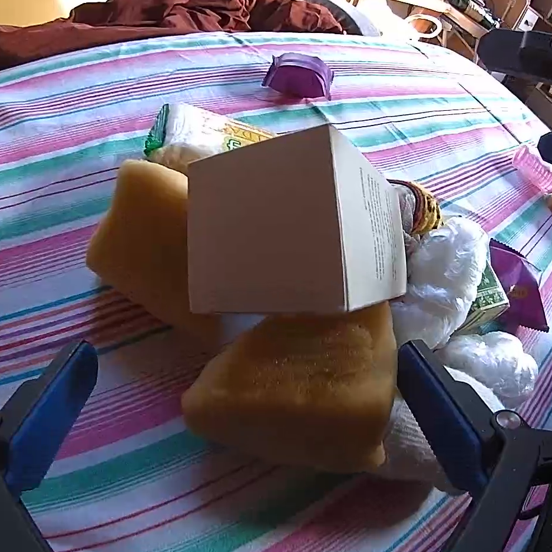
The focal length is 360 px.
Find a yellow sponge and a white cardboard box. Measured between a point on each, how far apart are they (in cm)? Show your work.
Yellow sponge: pixel (302, 388), depth ≈ 10.0 cm
White cardboard box: pixel (293, 223), depth ≈ 9.5 cm
Difference in the image plane ≈ 4.9 cm
Depth difference = 10.0 − 9.5 = 0.5 cm
Straight-line distance = √(difference in the image plane² + depth difference²) = √(4.9² + 0.5²) = 4.9 cm
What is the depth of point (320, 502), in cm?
12.3
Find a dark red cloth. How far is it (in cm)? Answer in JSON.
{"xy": [175, 0], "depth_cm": 42.1}
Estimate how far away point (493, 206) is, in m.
0.285
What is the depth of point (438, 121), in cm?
35.4
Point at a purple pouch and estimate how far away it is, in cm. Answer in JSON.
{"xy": [296, 74], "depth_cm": 29.0}
